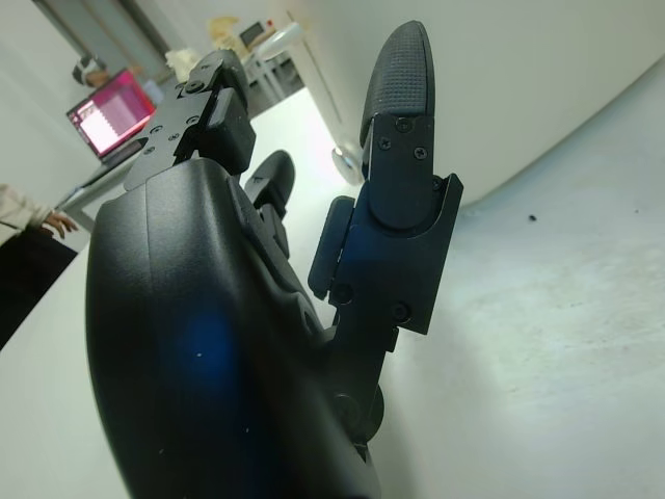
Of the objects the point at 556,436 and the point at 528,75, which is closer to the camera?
the point at 556,436

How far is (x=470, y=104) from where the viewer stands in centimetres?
13.4

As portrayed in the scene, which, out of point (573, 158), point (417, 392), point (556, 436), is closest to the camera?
point (556, 436)

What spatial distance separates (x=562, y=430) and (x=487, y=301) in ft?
0.161

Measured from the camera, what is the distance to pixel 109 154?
2.976 feet

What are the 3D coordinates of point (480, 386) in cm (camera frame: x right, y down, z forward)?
(5.6, 5.2, 11.0)

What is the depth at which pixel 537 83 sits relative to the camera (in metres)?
0.138

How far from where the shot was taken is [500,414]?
0.101m

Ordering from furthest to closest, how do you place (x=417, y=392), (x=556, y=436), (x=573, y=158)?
(x=573, y=158), (x=417, y=392), (x=556, y=436)

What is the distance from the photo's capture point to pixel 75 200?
2.745 ft

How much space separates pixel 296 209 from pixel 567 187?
183 millimetres

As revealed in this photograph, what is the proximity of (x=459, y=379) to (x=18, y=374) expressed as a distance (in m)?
0.464

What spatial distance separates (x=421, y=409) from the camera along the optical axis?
11.5 centimetres

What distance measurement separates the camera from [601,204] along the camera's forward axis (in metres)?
0.131

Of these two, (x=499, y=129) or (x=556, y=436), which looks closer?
(x=556, y=436)

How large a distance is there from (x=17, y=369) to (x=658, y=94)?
60.8cm

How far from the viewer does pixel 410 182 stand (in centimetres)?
7.3

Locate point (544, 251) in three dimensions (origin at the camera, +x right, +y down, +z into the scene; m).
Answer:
(0.093, 0.004, 0.130)

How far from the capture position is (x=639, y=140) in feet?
0.459

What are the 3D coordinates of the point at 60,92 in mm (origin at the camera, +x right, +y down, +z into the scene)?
(-1309, -744, 1508)

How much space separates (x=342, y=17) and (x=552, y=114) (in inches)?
4.27

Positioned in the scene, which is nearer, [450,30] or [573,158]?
[450,30]
